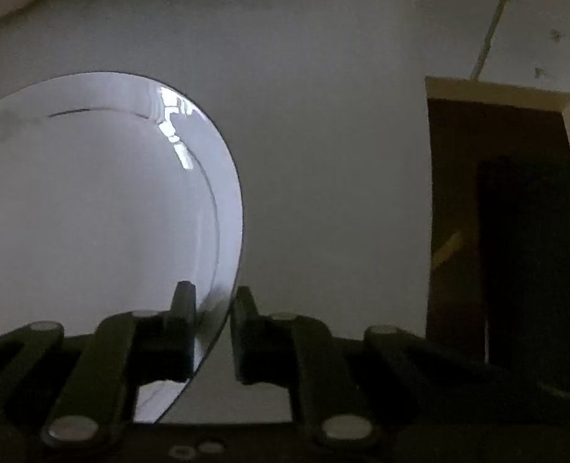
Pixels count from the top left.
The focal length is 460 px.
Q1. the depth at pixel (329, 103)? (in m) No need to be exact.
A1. about 0.24 m

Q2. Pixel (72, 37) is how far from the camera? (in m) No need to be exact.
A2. about 0.27 m

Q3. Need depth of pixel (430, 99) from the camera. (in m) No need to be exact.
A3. about 1.11 m

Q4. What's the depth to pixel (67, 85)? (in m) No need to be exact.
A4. about 0.18 m

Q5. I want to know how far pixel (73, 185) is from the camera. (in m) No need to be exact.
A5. about 0.18 m

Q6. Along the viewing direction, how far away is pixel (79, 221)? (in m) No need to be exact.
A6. about 0.18 m

